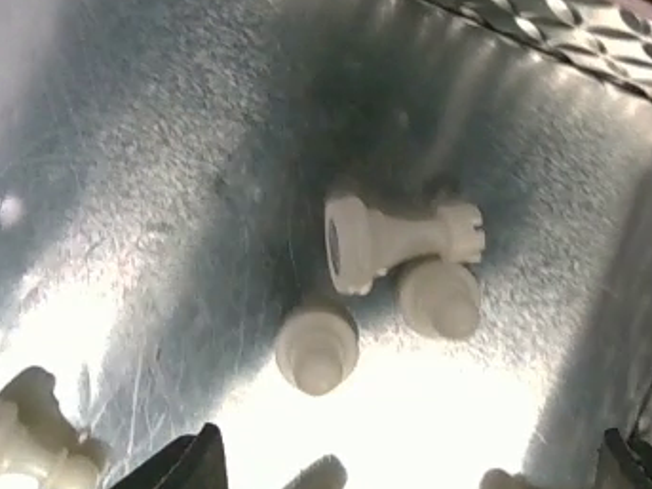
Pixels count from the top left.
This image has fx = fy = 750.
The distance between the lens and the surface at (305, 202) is 0.146 m.
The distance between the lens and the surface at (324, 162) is 0.146 m.
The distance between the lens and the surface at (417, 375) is 0.151 m.
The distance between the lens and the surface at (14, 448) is 0.142 m.
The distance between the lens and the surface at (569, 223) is 0.148 m.
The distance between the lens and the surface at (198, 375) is 0.150 m.
